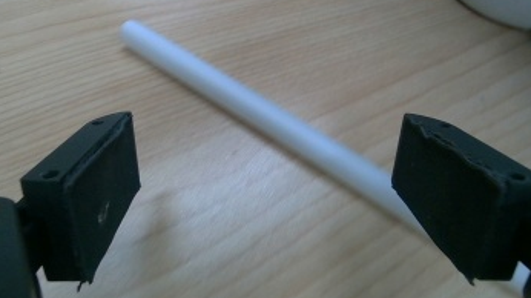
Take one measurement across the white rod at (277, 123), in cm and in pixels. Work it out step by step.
Actual span: about 1.3 cm
Endpoints: (268, 137), (285, 111)
Span in the image = sqrt((285 - 268)^2 + (137 - 111)^2) = 31 px
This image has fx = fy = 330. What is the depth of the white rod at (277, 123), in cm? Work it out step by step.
Depth = focal length * actual span / span in the image = 330 * 1.3 / 31 = 13.8 cm
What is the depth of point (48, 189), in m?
0.065
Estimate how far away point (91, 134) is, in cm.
8.4
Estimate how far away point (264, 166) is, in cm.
13.4
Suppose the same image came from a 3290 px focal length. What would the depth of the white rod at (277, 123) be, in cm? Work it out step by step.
Depth = focal length * actual span / span in the image = 3290 * 1.3 / 31 = 138.0 cm
